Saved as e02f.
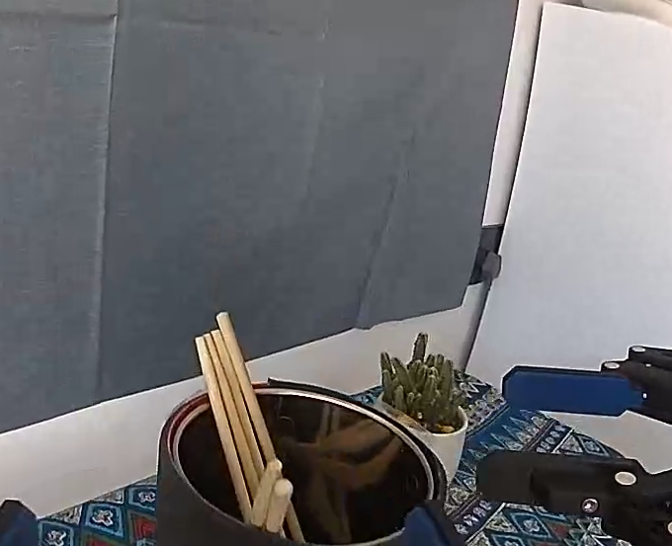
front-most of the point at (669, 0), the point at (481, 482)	point at (481, 482)
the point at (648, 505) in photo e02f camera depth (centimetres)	15.5
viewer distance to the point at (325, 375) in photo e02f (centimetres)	69.1
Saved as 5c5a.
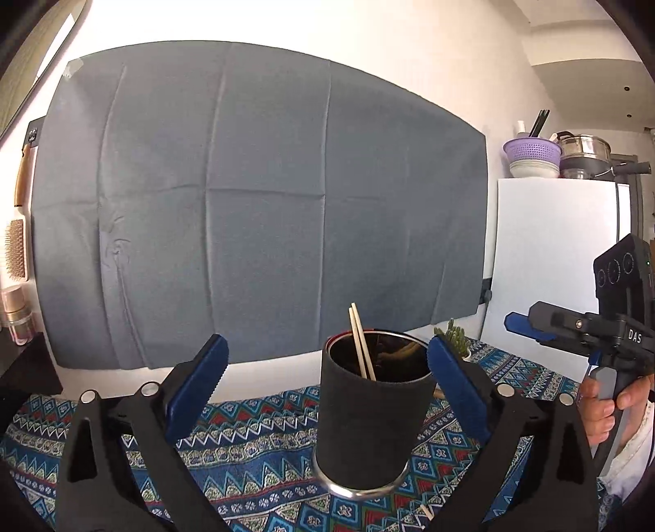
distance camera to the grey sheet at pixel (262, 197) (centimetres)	39.2
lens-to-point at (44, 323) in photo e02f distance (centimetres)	39.9
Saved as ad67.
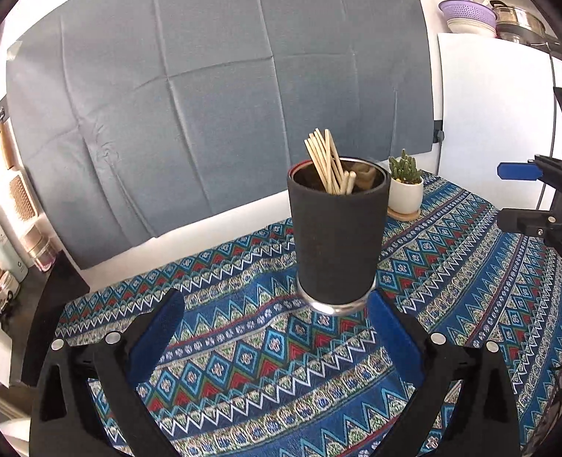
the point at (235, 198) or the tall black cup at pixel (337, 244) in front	tall black cup at pixel (337, 244)
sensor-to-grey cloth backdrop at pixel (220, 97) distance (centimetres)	36.2
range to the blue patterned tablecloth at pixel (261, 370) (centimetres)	21.8
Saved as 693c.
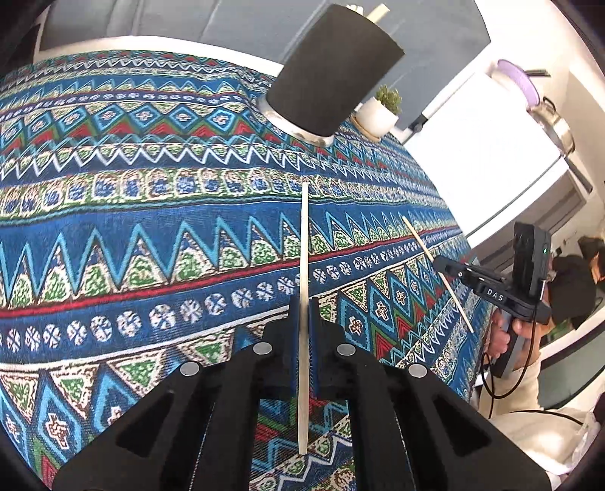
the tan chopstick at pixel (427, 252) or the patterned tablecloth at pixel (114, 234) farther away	tan chopstick
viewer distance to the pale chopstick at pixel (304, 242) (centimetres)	16.2
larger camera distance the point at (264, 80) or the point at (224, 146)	point at (264, 80)
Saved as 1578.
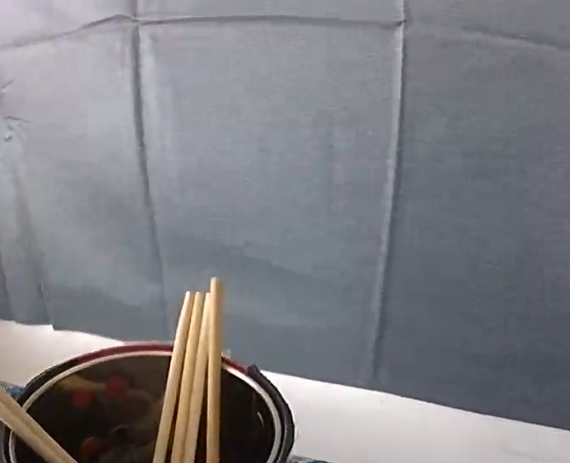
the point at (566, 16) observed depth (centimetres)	31.4
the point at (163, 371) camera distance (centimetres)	21.2
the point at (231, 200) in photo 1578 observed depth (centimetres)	42.4
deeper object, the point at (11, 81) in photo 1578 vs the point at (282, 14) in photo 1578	point at (11, 81) in photo 1578
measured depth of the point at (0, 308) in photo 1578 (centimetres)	54.3
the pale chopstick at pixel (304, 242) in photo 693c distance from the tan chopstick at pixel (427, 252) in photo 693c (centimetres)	20.7
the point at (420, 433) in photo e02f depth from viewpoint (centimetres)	40.9
